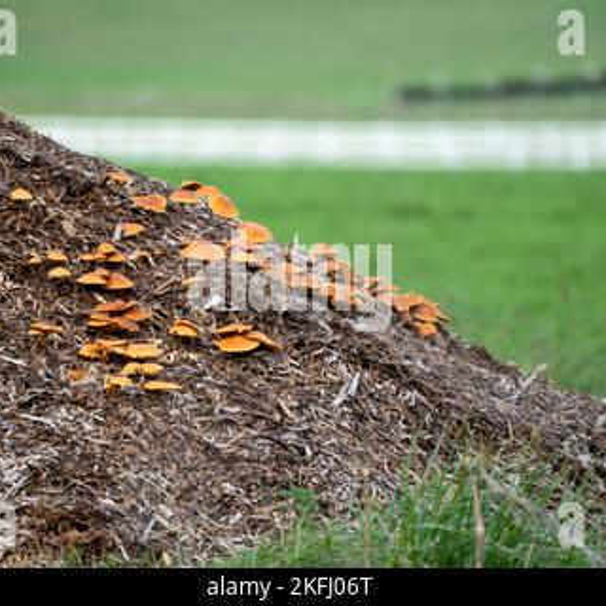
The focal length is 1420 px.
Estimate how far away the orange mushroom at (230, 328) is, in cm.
634.6
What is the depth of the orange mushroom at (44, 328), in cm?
626.6
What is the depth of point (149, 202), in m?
7.020
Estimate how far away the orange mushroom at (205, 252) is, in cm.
670.3
